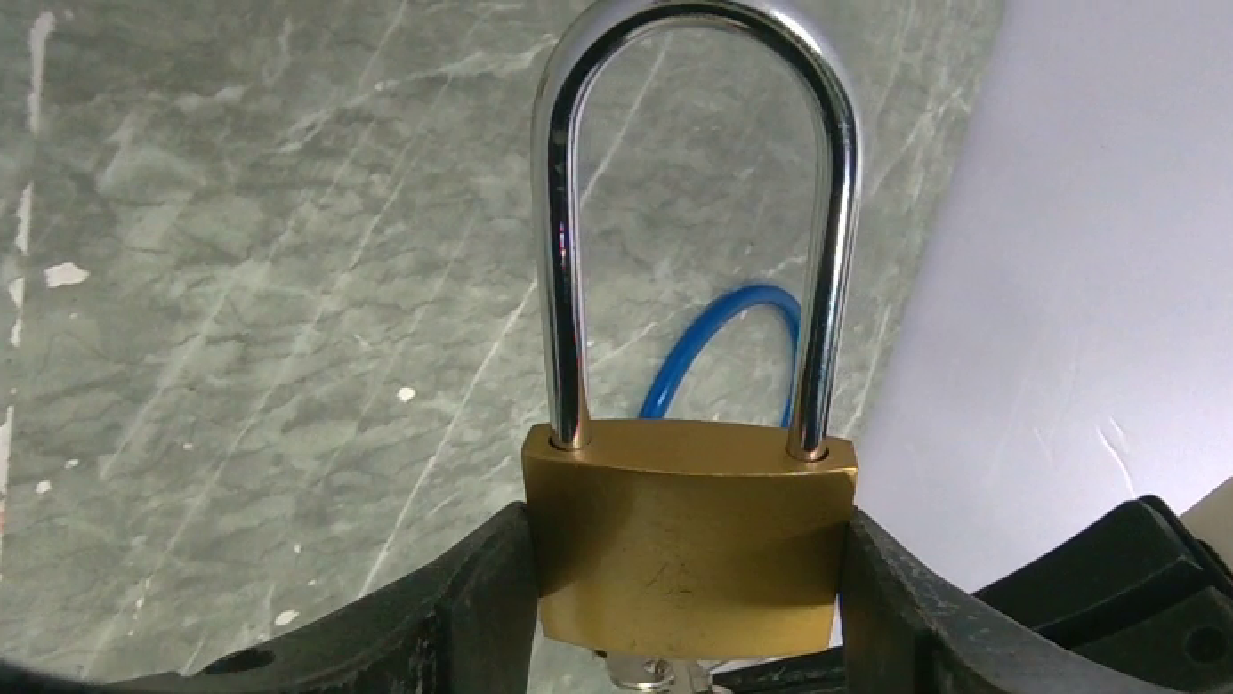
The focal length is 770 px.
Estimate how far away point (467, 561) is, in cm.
10.9
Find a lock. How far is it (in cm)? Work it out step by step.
Pixel: (689, 511)
Endpoints: (547, 328), (839, 330)
Size in pixels = √((839 − 547)² + (330 − 328)²) = 292 px
True size ≈ 4.5 cm
Distance = focal length × true size / size in pixels = 770 × 4.5 / 292 = 11.9 cm
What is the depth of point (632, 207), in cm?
36.4
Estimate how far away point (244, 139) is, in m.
0.22
